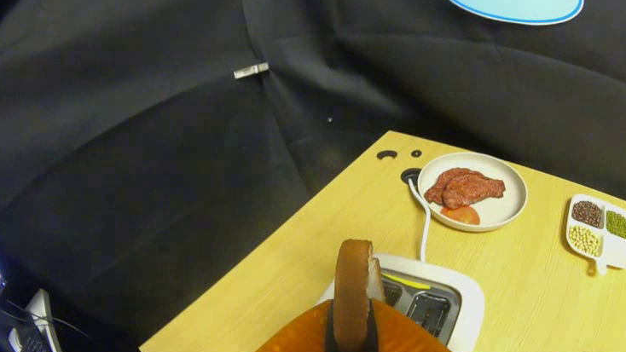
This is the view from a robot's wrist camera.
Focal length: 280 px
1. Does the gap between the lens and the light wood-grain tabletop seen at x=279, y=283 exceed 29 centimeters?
Yes.
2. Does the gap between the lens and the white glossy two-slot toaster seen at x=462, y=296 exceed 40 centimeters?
No.
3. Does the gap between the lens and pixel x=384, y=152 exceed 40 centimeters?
Yes.
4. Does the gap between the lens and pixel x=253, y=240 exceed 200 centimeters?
No.
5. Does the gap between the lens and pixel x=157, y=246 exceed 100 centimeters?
No.
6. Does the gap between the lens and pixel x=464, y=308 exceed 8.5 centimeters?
Yes.
